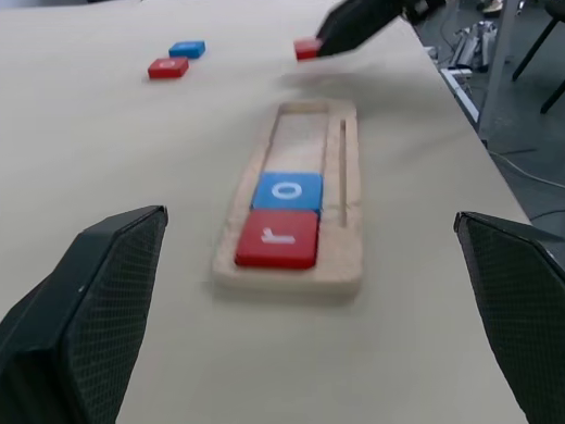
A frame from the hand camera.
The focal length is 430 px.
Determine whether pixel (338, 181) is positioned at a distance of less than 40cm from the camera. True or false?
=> True
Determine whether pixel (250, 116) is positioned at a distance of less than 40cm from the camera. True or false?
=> True
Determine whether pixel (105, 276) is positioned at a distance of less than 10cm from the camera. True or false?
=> True
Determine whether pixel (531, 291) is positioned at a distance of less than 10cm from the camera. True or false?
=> True
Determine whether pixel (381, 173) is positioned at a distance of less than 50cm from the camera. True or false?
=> True
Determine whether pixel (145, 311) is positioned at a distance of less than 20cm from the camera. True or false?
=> True
